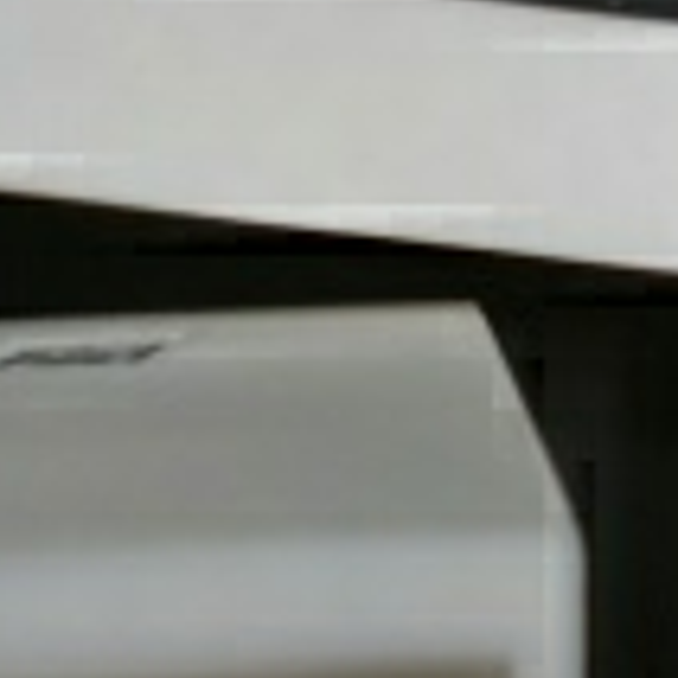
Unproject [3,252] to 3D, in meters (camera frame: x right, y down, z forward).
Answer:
(-0.058, -0.008, 0.185)

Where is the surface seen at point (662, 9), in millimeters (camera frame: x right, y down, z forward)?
(56, -33, 173)

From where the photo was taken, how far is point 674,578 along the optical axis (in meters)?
0.18

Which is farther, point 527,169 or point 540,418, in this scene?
point 540,418

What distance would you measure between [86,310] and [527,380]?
78mm

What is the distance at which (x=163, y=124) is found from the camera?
5.98 inches

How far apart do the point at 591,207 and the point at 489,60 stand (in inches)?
0.77

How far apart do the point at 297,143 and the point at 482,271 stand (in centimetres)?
4.2

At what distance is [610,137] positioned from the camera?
147mm

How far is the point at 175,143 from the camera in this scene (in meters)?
0.15

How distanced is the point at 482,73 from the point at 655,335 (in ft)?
0.16

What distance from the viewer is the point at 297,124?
0.15 meters

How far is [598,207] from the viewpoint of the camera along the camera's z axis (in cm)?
14.7

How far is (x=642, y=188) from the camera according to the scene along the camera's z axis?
0.481 feet

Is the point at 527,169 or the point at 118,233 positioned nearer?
the point at 527,169

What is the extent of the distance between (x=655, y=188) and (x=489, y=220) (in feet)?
0.08

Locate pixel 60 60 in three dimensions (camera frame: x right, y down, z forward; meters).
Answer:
(-0.040, -0.022, 0.152)

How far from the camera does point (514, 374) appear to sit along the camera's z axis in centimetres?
17.7

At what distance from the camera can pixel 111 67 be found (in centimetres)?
15.2

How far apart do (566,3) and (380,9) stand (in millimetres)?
43
